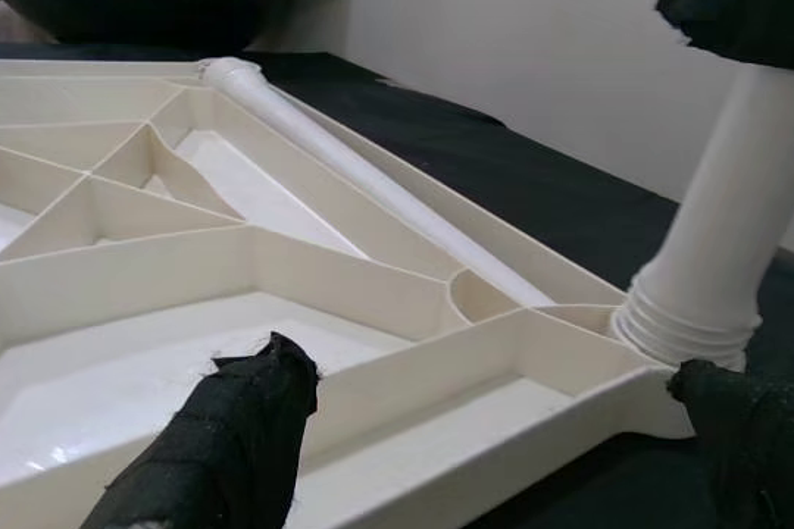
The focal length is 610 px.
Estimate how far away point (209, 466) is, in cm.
6.5
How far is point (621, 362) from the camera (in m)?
0.261
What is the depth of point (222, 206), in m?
0.315
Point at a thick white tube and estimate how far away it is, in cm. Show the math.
Pixel: (743, 177)
Edge pixels: (669, 362), (786, 71)
Size in the image = √((786 − 669)² + (362 − 71)²) = 314 px
Real size ≈ 11.9 cm
Distance = focal length × real size / size in the image = 610 × 11.9 / 314 = 23.1 cm
